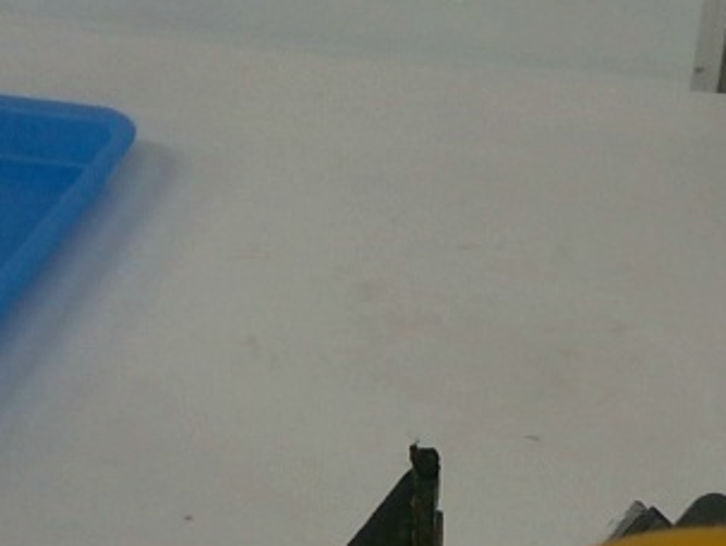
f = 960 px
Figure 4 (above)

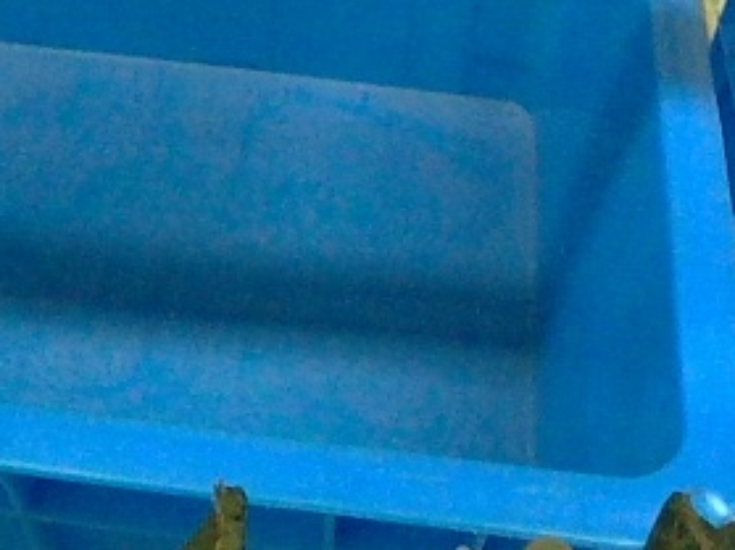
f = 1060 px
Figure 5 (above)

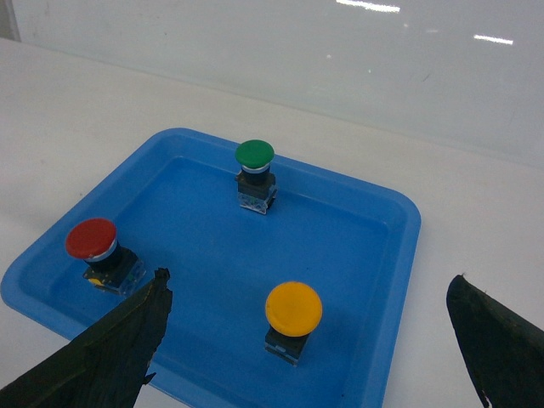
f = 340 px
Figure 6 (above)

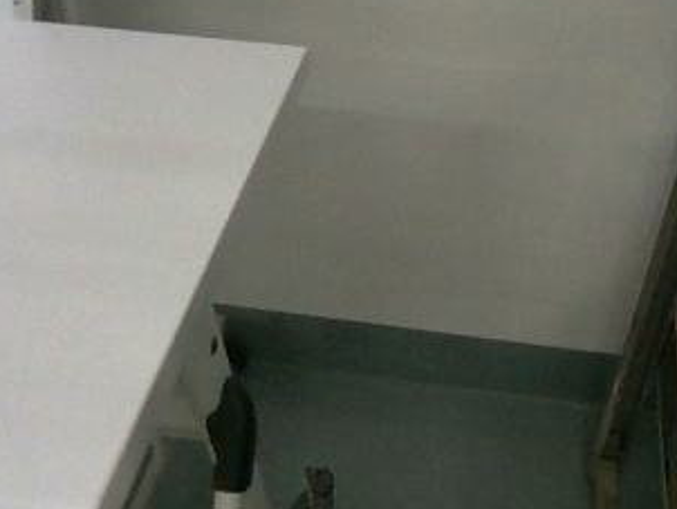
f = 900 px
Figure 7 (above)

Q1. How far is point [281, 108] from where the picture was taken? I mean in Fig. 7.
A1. 70.5 centimeters

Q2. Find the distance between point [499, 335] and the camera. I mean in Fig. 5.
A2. 42.9 centimeters

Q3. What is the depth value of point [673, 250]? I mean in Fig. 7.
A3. 101.3 centimeters

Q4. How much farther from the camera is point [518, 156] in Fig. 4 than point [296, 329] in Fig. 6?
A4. 38.0 centimeters

